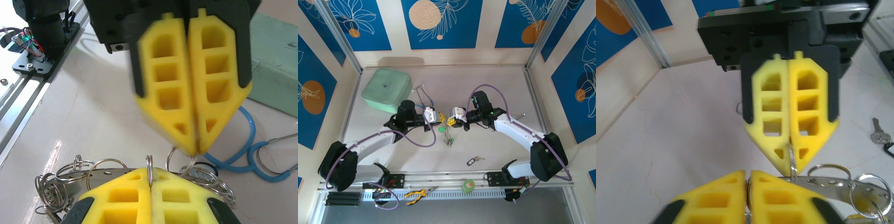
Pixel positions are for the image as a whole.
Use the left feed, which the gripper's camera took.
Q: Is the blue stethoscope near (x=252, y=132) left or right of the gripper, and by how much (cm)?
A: My estimate is 19.2 centimeters right.
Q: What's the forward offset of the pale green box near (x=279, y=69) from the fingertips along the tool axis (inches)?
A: Close to 10.6 inches.
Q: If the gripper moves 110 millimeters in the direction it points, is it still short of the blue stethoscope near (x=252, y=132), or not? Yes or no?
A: yes
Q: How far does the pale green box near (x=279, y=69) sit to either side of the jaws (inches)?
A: Maybe 9.5 inches right.
